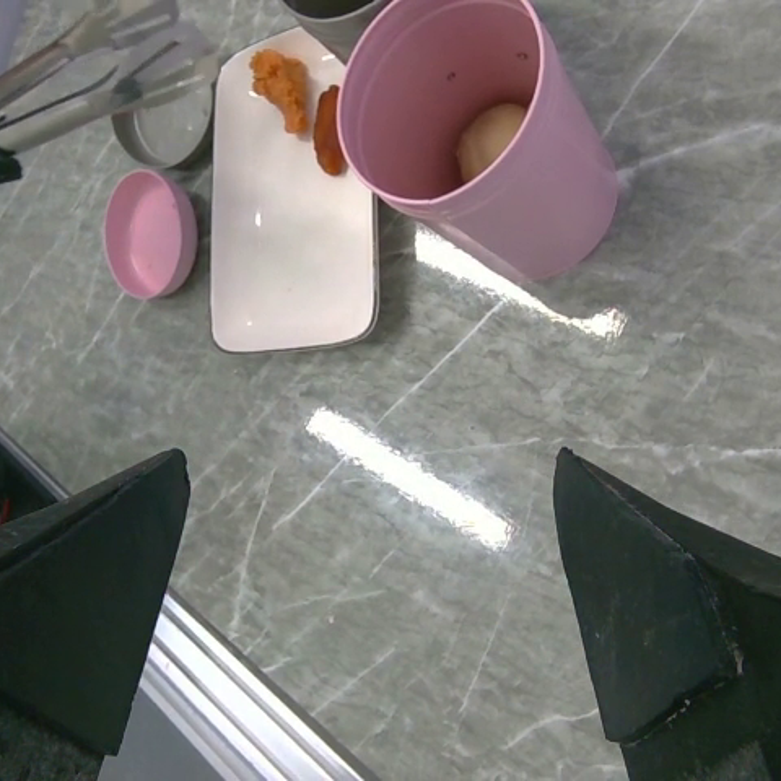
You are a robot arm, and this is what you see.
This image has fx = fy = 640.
Question: Question for the scene: gripper goes 0.6 m ahead in its facing direction — is the white tray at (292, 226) still beyond it? True or false?
Answer: false

Question: if the hand moves 0.6 m straight ahead, does it still fall short of the smooth pink cup at (436, 61)
True or false?
Answer: false

Question: Is the smooth pink cup at (436, 61) sitting left or right of the fingertips?
Answer: To grasp the smooth pink cup at (436, 61), the jaws have to slide right.

Question: How far must I translate sideways so my jaws align with the white tray? Use m.
Answer: Measured left/right from the fingertips, the white tray sits 0.075 m to the left.

